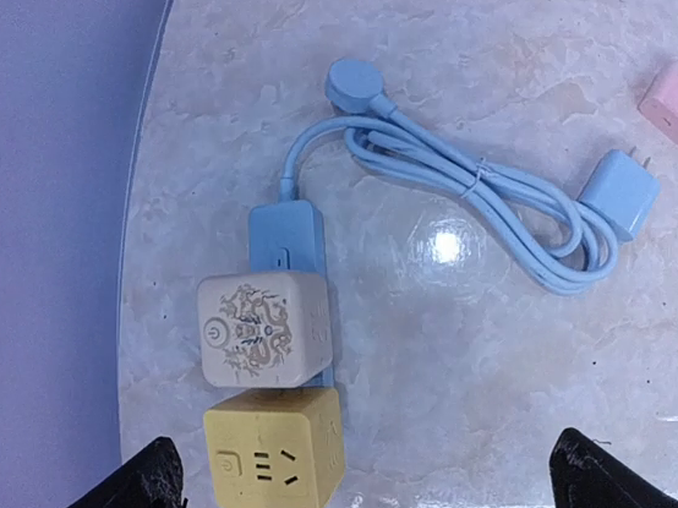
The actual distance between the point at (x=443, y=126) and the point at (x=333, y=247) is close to 10.9 centimetres.
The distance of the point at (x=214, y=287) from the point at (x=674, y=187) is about 30.0 centimetres.
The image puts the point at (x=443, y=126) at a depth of 27.4 centimetres.
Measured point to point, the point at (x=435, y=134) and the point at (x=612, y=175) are 11.9 centimetres apart.
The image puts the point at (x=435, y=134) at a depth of 27.5 centimetres.
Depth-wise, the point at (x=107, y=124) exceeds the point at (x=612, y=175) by 12.1 centimetres.
